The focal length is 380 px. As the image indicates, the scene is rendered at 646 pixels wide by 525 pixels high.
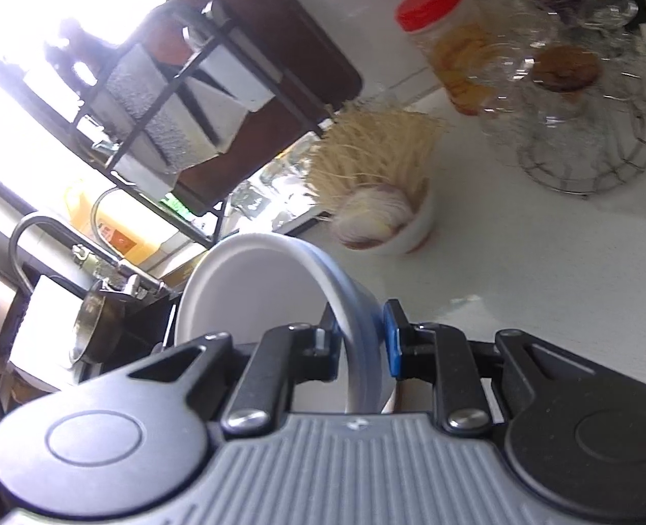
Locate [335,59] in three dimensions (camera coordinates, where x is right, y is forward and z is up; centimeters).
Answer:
(1.2, 44.4, 26.5)

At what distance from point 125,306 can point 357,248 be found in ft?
2.98

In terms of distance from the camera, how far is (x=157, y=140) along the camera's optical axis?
45.9cm

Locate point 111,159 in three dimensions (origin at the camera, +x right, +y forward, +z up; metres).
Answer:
(-0.307, 0.466, 0.137)

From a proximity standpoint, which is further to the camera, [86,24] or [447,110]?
[447,110]

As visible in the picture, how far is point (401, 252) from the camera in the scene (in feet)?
1.27

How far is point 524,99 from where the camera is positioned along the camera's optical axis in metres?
0.26

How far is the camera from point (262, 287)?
0.18 m

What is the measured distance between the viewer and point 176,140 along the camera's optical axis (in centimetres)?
46.0

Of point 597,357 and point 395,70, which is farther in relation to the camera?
point 395,70

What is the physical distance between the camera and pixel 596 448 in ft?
0.14

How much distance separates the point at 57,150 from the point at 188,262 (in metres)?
0.55

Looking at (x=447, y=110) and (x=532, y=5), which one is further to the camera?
(x=447, y=110)

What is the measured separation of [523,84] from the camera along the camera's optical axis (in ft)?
0.81

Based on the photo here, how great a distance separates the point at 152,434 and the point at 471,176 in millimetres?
423

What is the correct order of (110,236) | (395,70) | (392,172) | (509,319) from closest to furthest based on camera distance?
(509,319) → (392,172) → (395,70) → (110,236)

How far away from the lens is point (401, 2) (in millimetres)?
416

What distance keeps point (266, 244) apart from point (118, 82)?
38.6 centimetres

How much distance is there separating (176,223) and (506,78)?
1.664 ft

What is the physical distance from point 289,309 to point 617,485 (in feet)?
0.54

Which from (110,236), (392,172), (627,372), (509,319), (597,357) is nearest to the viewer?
(627,372)

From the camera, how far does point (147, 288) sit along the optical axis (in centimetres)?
88.1

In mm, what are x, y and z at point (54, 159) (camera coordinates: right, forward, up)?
(-812, 883, 274)
